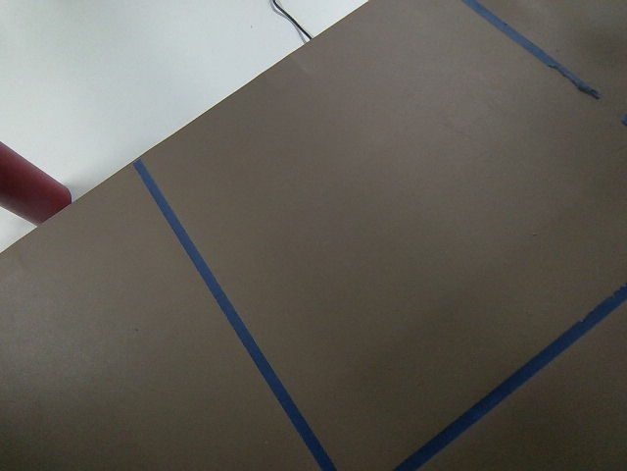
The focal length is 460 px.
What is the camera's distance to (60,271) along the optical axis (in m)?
0.466

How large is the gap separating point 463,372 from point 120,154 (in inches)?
21.24

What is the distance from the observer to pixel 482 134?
0.445 metres

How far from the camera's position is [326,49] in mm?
513

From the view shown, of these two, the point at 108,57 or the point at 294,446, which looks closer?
the point at 294,446

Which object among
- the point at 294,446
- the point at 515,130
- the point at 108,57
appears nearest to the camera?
the point at 294,446

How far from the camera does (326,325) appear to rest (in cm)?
40.3

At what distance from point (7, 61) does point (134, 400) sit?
661 millimetres

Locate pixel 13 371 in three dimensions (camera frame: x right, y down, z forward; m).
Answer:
(-0.288, 0.127, 0.434)

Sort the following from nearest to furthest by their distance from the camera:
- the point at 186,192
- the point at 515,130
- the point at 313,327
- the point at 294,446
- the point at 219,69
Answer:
the point at 294,446 < the point at 313,327 < the point at 515,130 < the point at 186,192 < the point at 219,69

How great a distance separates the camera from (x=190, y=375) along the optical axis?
1.334ft

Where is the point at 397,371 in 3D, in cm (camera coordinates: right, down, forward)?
(6.9, 11.1, 38.0)

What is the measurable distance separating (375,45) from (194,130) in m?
0.221

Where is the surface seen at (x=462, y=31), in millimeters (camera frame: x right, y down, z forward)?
(161, -223, 492)

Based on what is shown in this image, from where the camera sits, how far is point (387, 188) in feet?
1.447

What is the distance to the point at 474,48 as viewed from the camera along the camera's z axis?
48.2 centimetres

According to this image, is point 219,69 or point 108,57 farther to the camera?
point 108,57

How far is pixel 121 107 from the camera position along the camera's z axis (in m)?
0.681

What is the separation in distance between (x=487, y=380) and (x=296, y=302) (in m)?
0.172

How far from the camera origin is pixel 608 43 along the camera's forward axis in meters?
0.458

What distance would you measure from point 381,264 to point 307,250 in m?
0.071

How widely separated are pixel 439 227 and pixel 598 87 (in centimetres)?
21.3

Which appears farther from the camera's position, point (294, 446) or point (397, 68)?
point (397, 68)
